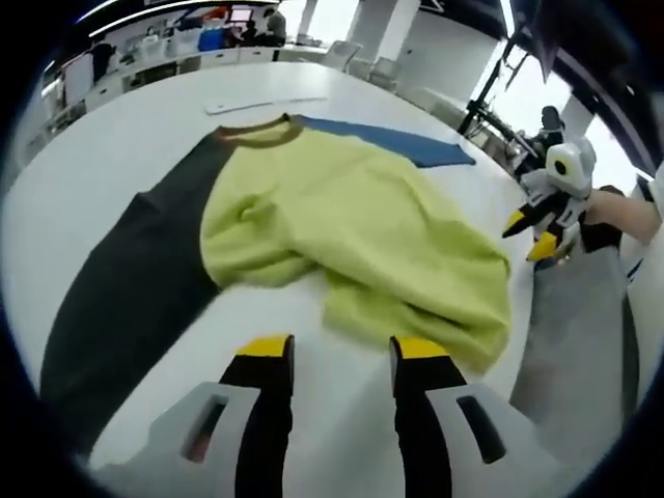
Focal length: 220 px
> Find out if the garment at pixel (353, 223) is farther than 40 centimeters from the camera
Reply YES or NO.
NO.
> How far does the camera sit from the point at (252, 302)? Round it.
14 centimeters.
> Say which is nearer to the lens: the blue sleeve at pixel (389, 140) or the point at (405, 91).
The blue sleeve at pixel (389, 140).
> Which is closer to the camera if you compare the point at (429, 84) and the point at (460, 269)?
The point at (460, 269).
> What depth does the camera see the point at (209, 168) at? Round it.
20 centimeters.
